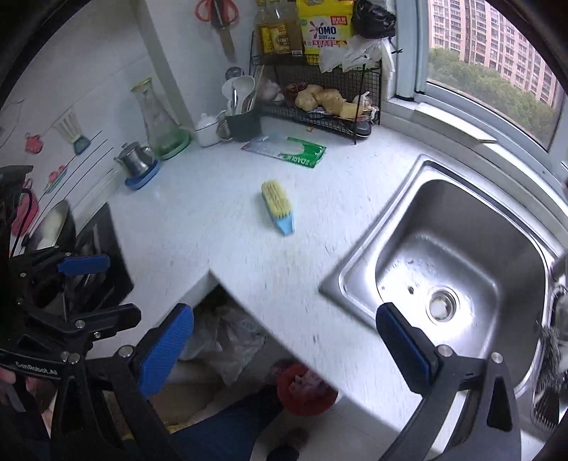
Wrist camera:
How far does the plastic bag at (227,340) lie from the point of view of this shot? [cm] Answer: 78.0 cm.
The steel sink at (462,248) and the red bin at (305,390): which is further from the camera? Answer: The red bin.
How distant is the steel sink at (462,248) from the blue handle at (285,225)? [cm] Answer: 44.4 cm.
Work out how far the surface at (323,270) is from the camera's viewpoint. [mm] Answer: 277 mm.
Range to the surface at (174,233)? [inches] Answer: 14.2 in.
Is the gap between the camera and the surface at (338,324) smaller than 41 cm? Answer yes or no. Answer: Yes.
